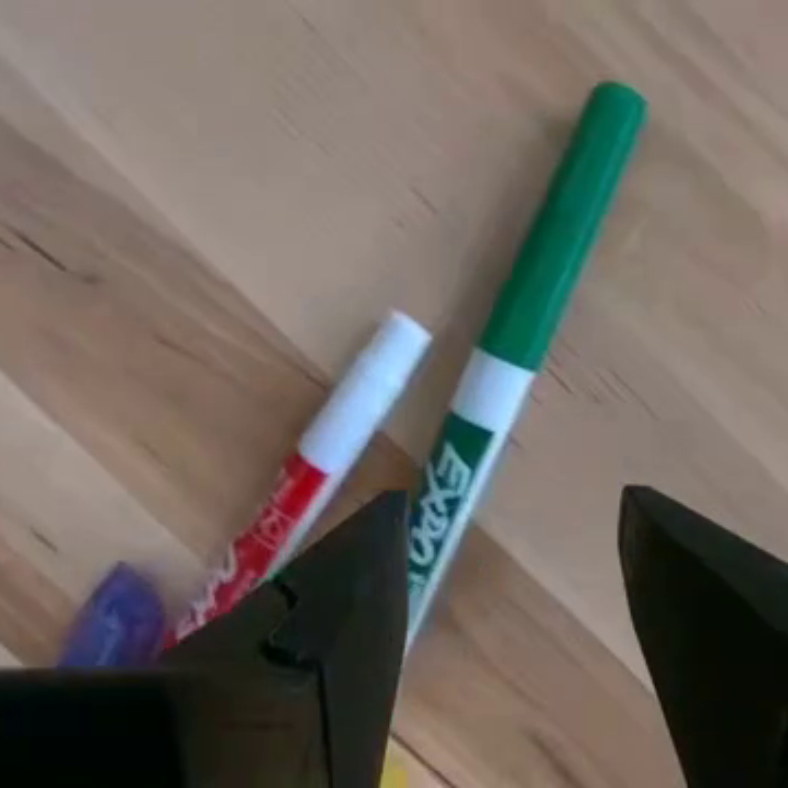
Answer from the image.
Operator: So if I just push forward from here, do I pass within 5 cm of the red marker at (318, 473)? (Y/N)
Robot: Y
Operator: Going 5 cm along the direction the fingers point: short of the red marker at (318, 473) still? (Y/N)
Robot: N
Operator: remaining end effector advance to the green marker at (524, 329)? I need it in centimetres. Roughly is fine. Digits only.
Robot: 2
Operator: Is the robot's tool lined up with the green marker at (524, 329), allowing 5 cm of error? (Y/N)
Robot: Y
